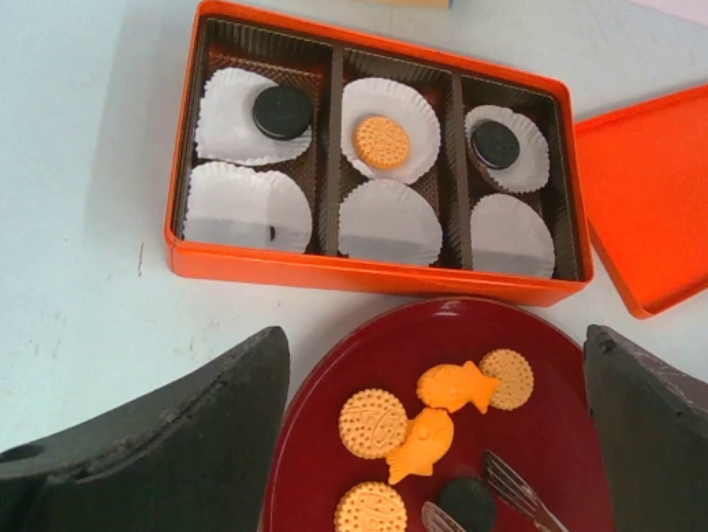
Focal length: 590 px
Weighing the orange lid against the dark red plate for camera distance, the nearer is the dark red plate.
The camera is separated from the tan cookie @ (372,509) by 395 millimetres.
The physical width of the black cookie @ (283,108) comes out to 45 millimetres.
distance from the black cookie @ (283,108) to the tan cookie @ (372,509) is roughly 310 millimetres
